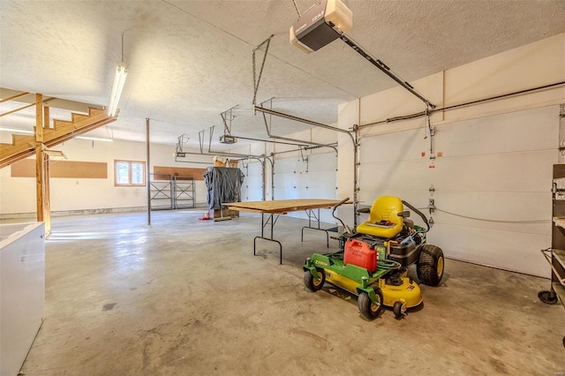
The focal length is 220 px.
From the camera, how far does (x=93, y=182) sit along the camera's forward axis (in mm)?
9453

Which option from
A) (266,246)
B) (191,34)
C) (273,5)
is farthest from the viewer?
(266,246)

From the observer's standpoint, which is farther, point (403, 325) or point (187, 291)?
point (187, 291)

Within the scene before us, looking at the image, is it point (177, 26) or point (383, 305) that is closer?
point (383, 305)

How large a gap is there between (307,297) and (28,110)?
8.63m

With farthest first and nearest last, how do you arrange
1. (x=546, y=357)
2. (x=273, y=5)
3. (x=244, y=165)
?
(x=244, y=165) > (x=273, y=5) > (x=546, y=357)

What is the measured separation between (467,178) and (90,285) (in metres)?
5.65

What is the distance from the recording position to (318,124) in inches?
165

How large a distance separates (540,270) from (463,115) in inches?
97.2

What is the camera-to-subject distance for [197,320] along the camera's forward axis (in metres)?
2.04

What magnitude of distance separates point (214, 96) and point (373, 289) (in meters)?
4.96

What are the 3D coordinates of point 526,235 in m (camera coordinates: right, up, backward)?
(3.43, -0.66, -3.08)

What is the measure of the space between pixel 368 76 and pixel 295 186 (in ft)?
16.4

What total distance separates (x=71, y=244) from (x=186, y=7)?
5.17 metres

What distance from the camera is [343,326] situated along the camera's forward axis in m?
1.94

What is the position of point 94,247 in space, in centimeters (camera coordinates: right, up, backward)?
(-377, -120, -440)

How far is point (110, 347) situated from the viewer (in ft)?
5.58

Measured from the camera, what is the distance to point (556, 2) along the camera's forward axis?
2.39 m

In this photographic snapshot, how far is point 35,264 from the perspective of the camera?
1768mm

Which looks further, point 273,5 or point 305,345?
point 273,5

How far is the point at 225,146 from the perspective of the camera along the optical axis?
39.7ft

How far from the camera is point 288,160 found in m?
8.82

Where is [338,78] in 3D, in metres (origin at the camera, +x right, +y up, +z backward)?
(1.07, 2.08, -4.19)
